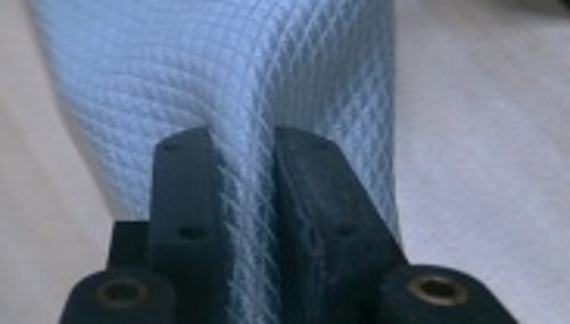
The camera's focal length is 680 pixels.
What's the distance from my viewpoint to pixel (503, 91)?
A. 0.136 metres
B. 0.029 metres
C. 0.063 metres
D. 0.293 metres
A
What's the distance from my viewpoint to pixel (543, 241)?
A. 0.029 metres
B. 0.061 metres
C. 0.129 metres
C
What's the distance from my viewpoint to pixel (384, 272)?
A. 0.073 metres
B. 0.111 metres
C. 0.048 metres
A
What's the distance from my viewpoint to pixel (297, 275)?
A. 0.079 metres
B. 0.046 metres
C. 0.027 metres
A
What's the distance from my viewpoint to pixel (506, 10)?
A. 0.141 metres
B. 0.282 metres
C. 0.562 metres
A
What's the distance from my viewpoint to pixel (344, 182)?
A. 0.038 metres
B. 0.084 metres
B
